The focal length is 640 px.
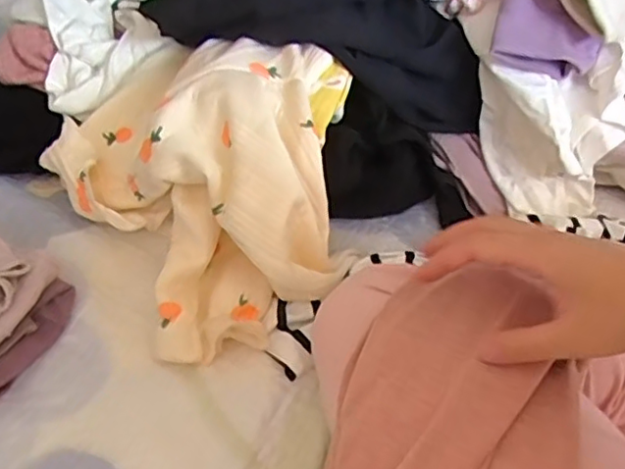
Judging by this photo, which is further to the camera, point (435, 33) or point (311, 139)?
point (435, 33)

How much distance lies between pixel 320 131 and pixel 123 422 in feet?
1.03

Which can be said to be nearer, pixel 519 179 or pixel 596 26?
pixel 596 26

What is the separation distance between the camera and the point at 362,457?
412mm

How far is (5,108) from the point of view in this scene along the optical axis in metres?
0.82

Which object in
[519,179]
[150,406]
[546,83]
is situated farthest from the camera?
[519,179]

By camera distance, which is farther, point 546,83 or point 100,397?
point 546,83

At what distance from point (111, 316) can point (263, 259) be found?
17.7cm

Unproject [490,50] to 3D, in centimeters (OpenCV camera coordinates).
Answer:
(17.4, -18.0, 62.4)

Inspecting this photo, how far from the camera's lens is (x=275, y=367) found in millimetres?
563

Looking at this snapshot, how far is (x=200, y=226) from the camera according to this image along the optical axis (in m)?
0.60

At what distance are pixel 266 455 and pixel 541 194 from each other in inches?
15.36

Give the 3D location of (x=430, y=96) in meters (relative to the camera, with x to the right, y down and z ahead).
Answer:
(0.124, -0.145, 0.672)

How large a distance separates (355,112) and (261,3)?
146 millimetres

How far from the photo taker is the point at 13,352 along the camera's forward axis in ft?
1.91

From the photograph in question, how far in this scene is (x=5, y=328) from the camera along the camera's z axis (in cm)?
57.9

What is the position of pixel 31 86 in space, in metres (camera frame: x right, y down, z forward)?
(-0.350, -0.184, 0.794)

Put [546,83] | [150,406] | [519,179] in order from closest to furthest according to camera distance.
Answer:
[150,406], [546,83], [519,179]

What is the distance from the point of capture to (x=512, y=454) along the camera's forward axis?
369 mm

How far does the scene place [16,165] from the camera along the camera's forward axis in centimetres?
79.5

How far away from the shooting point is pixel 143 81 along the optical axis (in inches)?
29.22

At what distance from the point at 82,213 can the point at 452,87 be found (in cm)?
41.8

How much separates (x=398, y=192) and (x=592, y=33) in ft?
0.78
